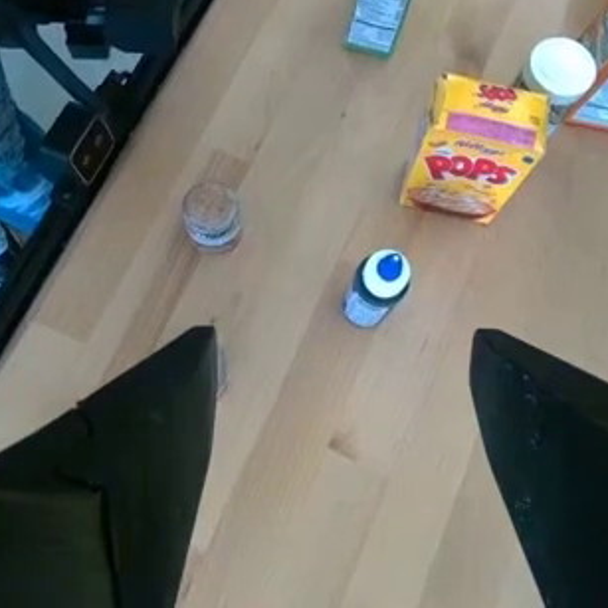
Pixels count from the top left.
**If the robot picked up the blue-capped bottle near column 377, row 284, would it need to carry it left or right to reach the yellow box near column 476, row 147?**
right

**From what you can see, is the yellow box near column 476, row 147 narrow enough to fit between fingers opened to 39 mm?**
no

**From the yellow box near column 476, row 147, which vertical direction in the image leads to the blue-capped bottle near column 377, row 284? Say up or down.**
down

